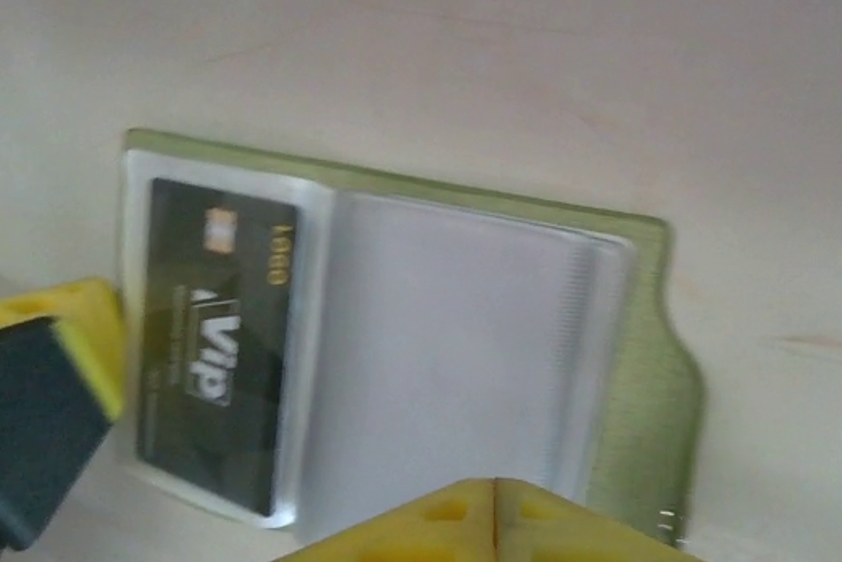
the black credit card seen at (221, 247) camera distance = 6.7 inches.
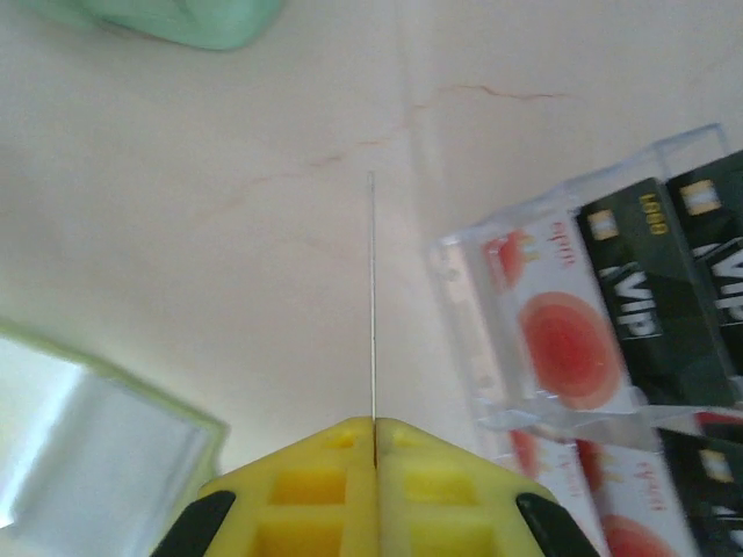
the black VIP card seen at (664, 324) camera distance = 6.8 inches.
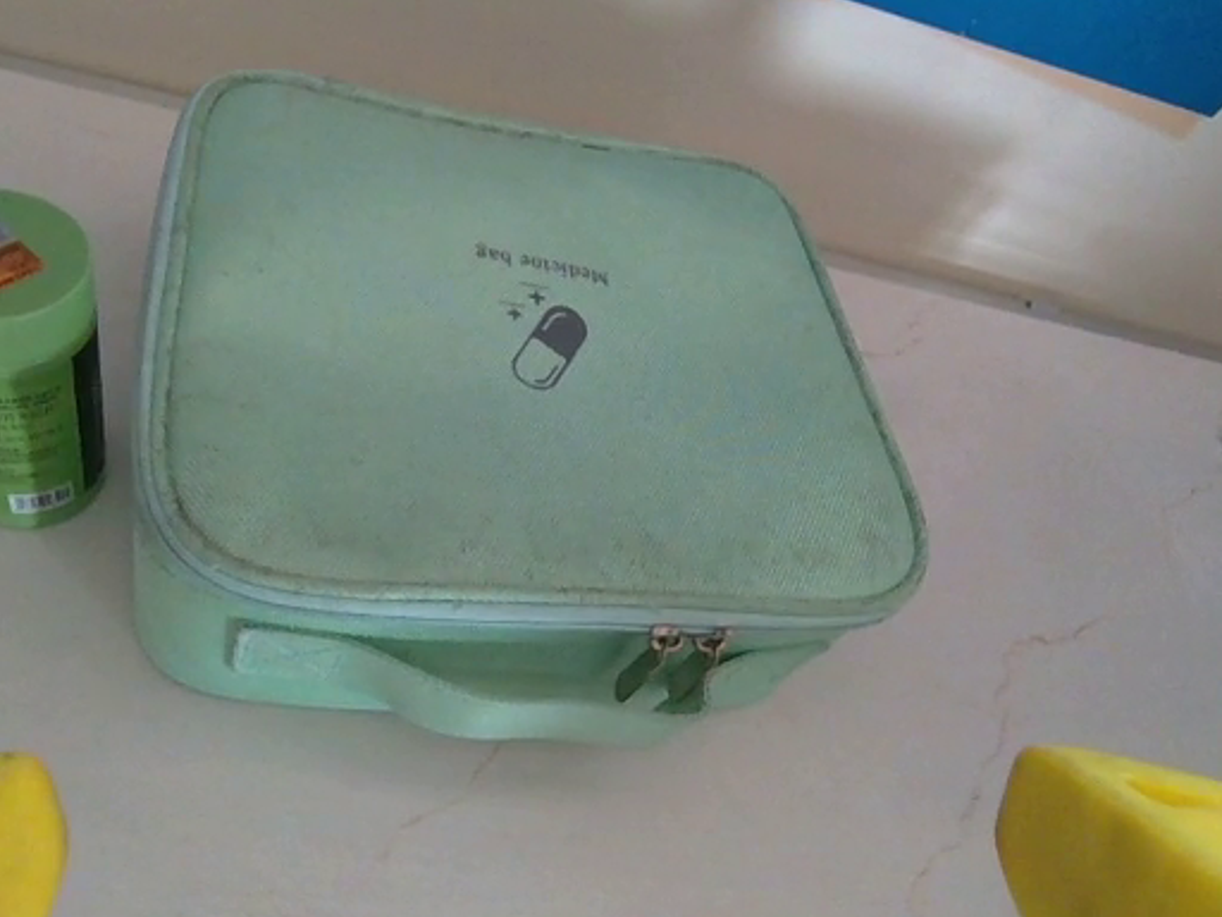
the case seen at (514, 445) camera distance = 11.4 inches.
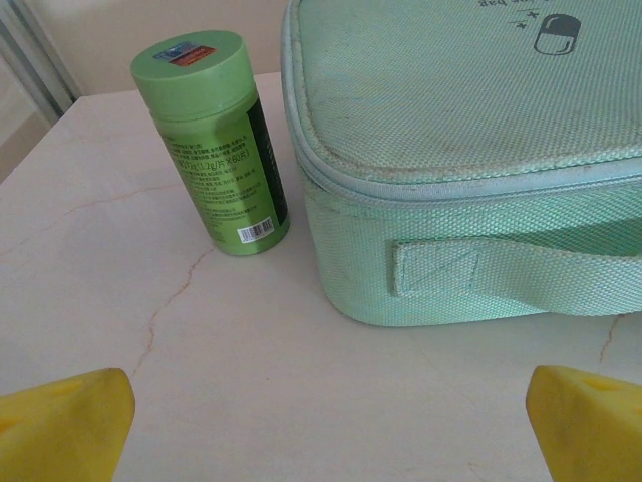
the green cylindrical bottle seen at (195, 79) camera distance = 6.1 inches.
